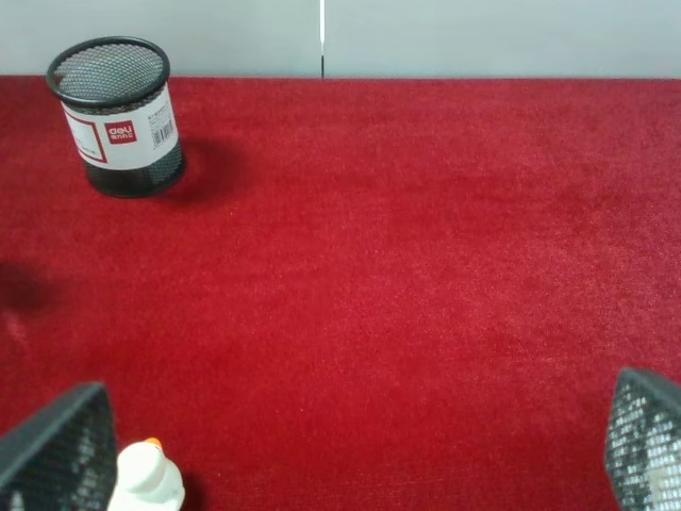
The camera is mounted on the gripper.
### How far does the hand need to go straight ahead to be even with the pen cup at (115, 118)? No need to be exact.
roughly 39 centimetres

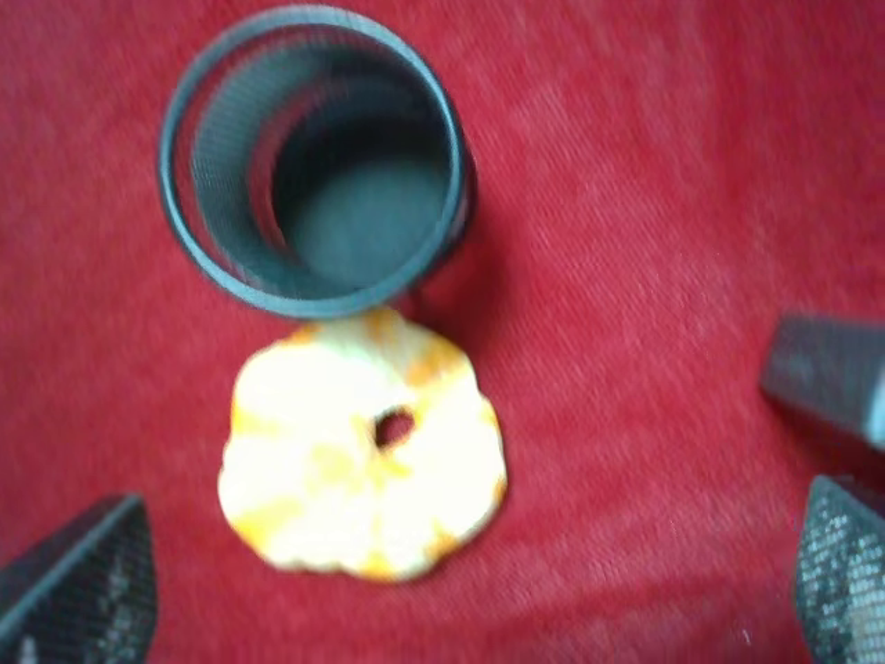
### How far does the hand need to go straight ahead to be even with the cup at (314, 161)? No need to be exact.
roughly 21 centimetres

